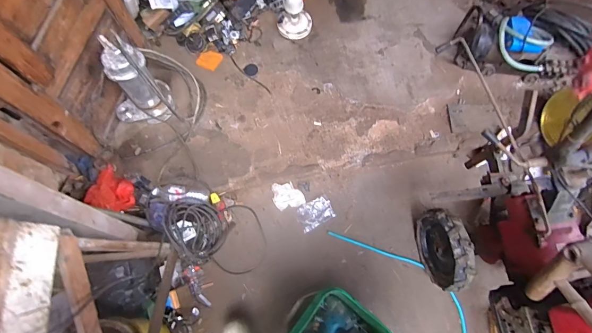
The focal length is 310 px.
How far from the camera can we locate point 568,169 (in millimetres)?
788

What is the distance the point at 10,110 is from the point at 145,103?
1.437 feet

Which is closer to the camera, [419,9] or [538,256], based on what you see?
[538,256]

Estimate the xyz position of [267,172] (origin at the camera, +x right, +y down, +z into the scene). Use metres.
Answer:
(-0.126, 0.028, 1.360)

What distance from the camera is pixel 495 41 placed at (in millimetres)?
1377

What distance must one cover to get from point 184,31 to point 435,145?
1.336 meters

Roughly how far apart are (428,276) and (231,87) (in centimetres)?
120.9

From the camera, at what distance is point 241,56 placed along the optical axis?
1.548 meters

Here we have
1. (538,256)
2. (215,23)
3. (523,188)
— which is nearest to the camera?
(538,256)

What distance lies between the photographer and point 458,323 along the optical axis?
1.216 metres

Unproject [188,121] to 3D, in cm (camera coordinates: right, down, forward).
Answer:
(-49.0, -20.7, 140.6)

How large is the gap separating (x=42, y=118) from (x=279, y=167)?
86.2 centimetres

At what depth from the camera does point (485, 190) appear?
103.8 centimetres

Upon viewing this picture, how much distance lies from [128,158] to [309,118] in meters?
0.828

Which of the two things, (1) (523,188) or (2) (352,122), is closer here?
(1) (523,188)

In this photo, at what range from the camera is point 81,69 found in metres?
1.149

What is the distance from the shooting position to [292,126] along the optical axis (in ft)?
4.693

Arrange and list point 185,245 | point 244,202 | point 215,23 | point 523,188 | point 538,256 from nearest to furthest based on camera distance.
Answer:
point 538,256
point 523,188
point 185,245
point 244,202
point 215,23

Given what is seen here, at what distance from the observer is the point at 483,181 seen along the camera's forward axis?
42.92 inches

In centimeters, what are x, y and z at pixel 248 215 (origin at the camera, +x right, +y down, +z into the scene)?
(-20.8, 21.7, 136.0)

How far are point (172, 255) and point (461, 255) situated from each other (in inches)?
39.25

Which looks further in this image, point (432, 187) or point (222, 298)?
point (432, 187)

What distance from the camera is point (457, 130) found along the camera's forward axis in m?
1.421
